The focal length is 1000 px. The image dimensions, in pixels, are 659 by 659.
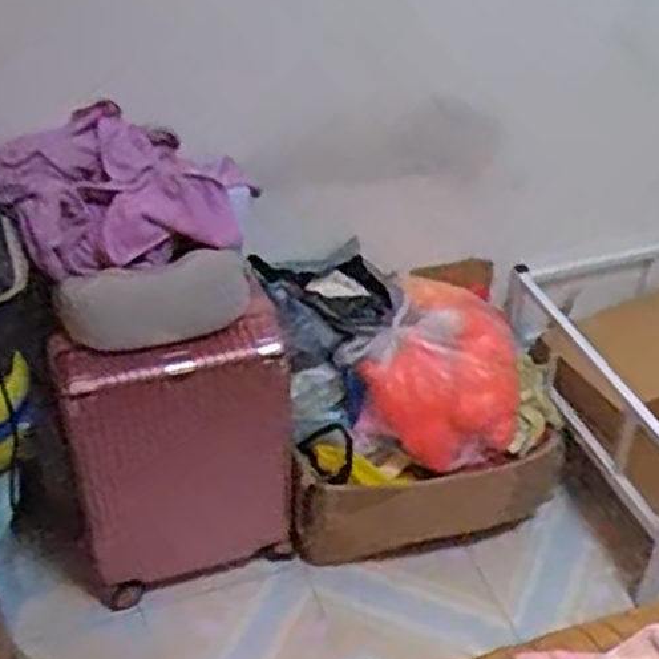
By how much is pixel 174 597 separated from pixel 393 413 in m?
0.467

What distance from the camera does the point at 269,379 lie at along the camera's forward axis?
1.395m

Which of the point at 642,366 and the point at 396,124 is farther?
the point at 642,366

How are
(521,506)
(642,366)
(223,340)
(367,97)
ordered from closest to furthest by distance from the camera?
(223,340) → (367,97) → (521,506) → (642,366)

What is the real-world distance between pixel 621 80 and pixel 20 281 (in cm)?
105.4

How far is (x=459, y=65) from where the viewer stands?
1548mm

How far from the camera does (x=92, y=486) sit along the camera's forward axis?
138.4 cm

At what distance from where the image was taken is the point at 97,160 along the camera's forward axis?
4.035 feet

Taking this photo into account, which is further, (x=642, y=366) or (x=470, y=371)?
(x=642, y=366)

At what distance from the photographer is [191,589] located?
5.309 ft

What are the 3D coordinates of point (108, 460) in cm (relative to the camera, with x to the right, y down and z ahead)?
(-30.4, 18.1, 137.1)

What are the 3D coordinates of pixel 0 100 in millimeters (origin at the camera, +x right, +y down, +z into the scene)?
(-388, -270, 1203)

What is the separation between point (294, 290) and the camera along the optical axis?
1496 mm

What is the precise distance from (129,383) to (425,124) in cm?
62.8

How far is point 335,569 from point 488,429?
373 mm

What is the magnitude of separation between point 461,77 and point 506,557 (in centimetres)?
89.6

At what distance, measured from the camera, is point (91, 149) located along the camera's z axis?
3.997 feet

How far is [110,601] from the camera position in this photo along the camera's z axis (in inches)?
61.28

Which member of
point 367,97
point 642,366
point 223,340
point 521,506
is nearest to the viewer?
point 223,340

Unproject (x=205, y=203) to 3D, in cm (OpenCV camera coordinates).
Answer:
(-15.7, -15.8, 127.6)

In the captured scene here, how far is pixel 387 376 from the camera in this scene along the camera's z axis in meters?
1.550

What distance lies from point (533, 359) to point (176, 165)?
2.683 feet

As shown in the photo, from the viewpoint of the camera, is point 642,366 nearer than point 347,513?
No
